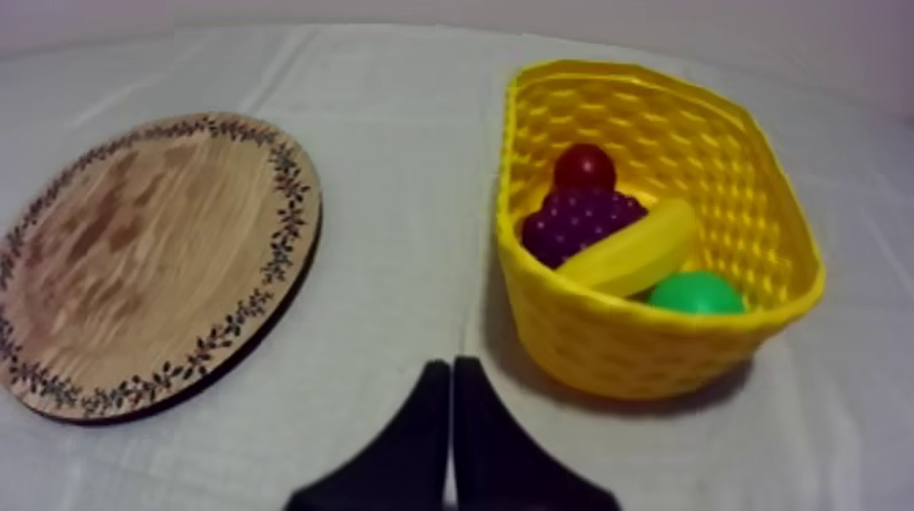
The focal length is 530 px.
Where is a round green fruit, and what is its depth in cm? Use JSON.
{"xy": [697, 292], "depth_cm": 28.1}
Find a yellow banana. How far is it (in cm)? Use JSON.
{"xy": [633, 252], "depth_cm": 29.2}
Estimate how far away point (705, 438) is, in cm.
27.2
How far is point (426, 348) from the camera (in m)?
0.305
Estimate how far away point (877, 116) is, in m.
0.568
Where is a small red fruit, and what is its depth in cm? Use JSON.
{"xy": [584, 165], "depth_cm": 36.4}
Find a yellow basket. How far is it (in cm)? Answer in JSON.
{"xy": [639, 347], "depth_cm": 23.1}
